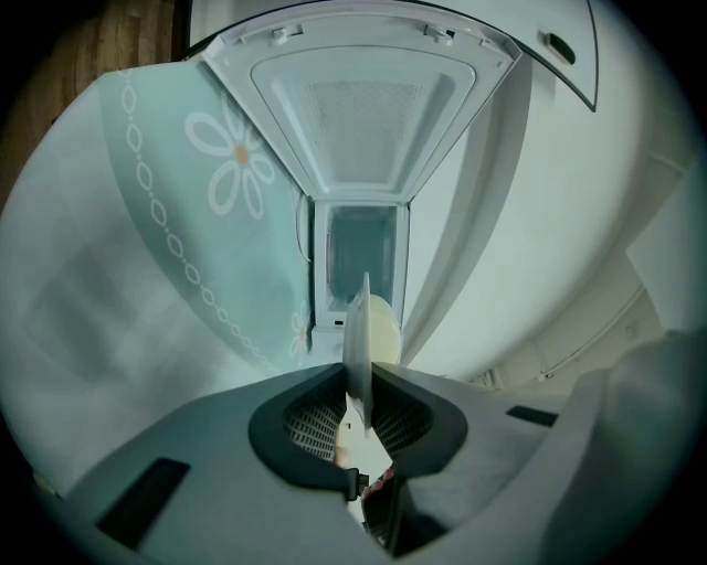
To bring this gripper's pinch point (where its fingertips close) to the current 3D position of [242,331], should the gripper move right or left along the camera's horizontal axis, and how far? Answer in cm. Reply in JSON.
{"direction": "left", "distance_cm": 14.5}

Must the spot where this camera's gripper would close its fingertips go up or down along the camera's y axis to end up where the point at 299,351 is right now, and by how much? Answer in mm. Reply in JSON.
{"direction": "down", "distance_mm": 118}

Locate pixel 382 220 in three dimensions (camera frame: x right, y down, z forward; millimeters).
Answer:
(111, -244, 625)

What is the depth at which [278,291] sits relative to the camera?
0.911ft

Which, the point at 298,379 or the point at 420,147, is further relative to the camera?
the point at 420,147

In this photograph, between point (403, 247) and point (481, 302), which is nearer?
point (403, 247)

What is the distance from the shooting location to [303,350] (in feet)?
1.34

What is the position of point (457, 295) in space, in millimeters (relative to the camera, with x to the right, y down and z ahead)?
(611, 77, 892)

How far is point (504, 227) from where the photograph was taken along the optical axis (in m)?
0.59

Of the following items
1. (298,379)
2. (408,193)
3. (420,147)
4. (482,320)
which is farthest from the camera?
(482,320)

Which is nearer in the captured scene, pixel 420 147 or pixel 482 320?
pixel 420 147

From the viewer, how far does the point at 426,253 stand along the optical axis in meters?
0.89

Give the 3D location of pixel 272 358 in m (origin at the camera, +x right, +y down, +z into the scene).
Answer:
(-0.138, 0.128, 0.249)

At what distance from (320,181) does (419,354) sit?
1593mm

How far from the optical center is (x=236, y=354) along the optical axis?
6.44 inches

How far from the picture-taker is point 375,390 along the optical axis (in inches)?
3.56

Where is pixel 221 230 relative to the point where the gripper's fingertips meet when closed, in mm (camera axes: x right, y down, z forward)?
(-140, -105, 26)

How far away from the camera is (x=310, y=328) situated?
18.13 inches

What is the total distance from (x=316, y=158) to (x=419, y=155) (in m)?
0.16

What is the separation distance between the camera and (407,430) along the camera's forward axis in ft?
0.20

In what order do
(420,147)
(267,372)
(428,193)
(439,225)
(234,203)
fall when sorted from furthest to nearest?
(439,225), (428,193), (267,372), (420,147), (234,203)

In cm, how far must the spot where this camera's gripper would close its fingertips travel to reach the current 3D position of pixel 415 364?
184.3

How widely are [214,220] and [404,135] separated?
0.24 m

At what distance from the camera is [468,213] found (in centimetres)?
71.6

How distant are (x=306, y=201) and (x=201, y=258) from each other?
0.31m

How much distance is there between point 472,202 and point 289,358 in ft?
3.20

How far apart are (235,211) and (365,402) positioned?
0.21 metres
